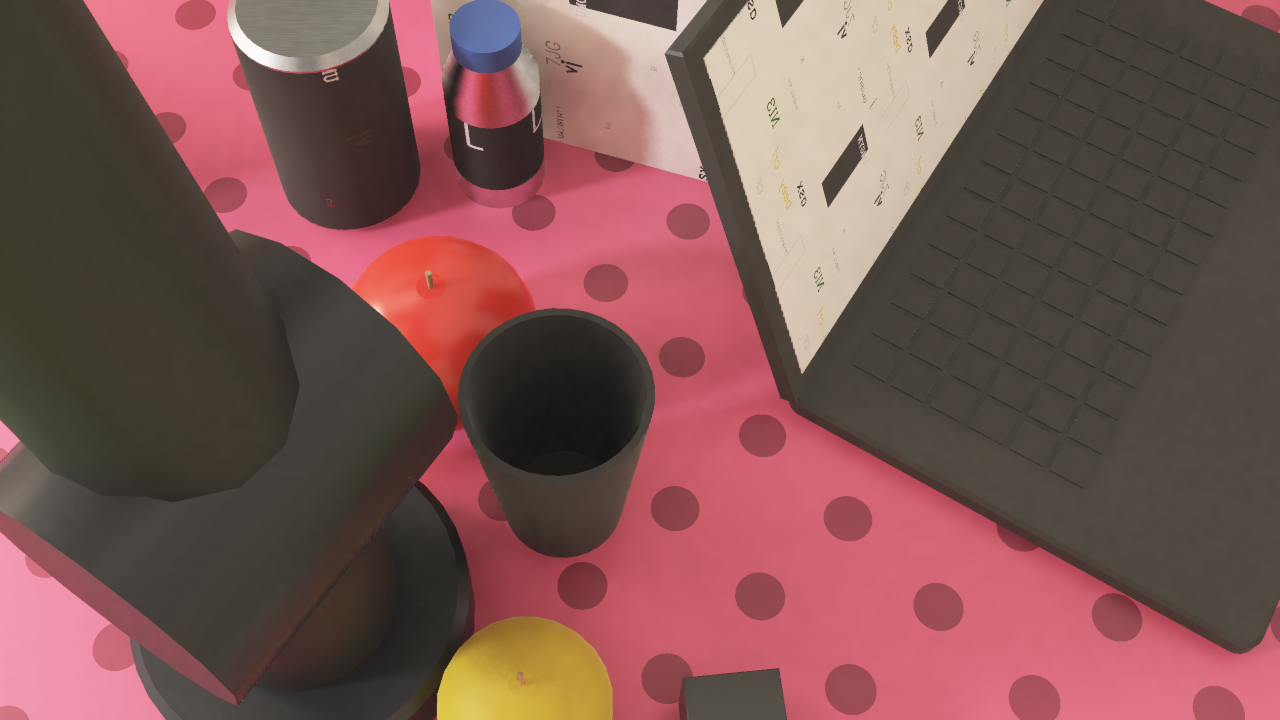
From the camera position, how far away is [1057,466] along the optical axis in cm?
61.1

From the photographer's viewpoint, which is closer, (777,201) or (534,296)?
(777,201)

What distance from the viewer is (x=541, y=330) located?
1.787 ft

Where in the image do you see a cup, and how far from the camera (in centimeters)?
[558, 424], 60.1 centimeters

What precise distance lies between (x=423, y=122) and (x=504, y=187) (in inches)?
2.71

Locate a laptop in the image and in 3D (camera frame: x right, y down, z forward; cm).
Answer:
(1022, 264), at (17.7, -4.4, 65.9)

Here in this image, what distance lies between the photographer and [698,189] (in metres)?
0.692

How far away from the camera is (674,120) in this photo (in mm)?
660

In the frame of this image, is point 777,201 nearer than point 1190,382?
Yes

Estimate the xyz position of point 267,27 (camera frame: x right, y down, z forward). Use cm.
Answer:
(-15.1, -13.4, 57.7)

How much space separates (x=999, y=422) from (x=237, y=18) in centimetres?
36.2

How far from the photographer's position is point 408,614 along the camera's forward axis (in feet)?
1.806

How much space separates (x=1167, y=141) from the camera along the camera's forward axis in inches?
27.38

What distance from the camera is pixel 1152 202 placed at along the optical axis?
2.224 feet

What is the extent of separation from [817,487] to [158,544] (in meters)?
0.310

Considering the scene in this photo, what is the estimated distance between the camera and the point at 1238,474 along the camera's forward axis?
24.08 inches

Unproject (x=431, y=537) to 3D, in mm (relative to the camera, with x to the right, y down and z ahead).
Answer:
(-83, 70, 566)

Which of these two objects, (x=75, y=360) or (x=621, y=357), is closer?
(x=75, y=360)

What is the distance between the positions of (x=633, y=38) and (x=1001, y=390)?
22.3 centimetres
